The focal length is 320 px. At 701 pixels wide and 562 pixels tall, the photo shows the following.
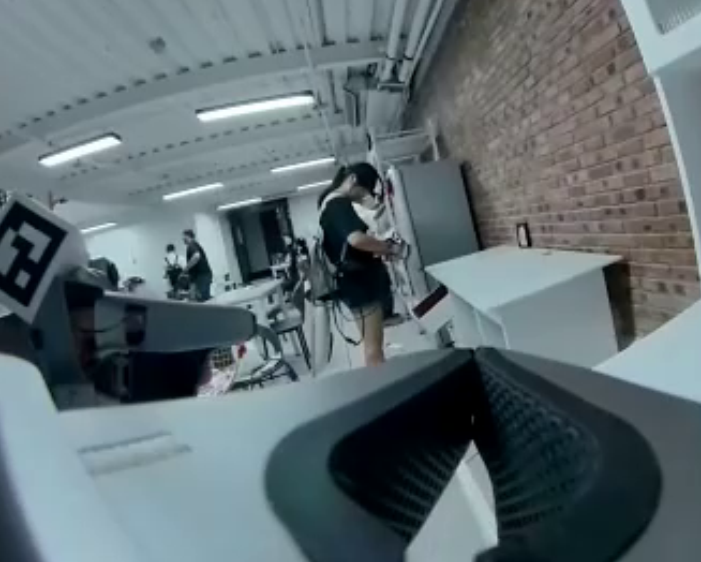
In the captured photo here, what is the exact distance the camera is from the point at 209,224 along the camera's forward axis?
429.1 centimetres

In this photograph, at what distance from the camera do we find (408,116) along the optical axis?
3696 mm

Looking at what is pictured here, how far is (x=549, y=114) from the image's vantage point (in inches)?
42.59

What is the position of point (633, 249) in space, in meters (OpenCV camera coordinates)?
(0.992, -0.052, 0.865)

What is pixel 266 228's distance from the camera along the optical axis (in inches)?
165.30

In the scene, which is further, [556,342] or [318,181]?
[318,181]

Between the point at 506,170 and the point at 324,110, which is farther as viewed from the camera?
the point at 324,110

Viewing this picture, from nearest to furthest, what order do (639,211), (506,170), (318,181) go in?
1. (639,211)
2. (506,170)
3. (318,181)

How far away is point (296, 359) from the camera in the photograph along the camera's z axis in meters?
3.286

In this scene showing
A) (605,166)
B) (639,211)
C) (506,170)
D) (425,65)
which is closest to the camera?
(639,211)

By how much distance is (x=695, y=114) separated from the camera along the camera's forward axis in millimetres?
339

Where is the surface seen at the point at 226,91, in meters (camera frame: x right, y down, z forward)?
(-1.452, -1.871, 3.172)

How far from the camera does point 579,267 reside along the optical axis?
99.7cm

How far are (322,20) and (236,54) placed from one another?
2.943ft

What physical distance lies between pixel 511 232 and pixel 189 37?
2.922 metres

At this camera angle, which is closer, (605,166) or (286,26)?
(605,166)

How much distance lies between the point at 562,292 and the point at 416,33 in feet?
6.836

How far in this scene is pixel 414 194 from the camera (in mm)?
2300

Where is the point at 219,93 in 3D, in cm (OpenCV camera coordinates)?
(-152.0, -184.5, 317.9)

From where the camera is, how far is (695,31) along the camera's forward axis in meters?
0.209

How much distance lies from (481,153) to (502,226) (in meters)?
0.531

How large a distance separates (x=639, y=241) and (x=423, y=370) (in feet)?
3.970

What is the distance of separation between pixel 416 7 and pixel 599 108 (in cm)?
153.5
